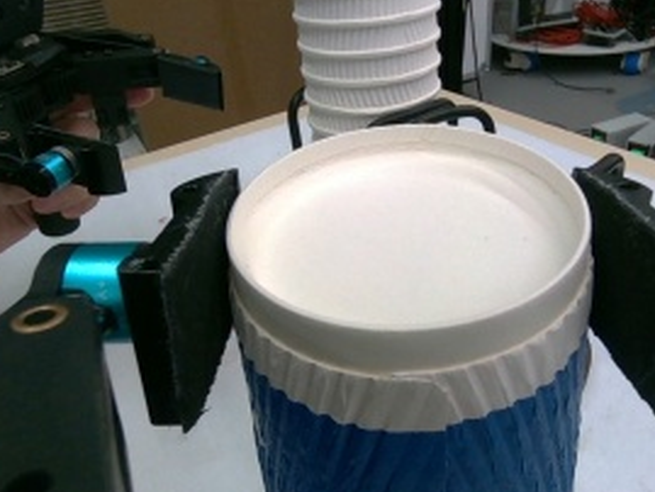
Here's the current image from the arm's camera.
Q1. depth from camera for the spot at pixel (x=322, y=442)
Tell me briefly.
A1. Around 0.079 m.

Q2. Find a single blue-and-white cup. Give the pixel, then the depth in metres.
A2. (x=420, y=456), 0.075 m

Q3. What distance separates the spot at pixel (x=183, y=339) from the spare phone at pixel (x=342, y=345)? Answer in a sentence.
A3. No spare phone in view, so I can't say.

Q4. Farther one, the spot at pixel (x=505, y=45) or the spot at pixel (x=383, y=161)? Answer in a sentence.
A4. My answer is the spot at pixel (x=505, y=45).

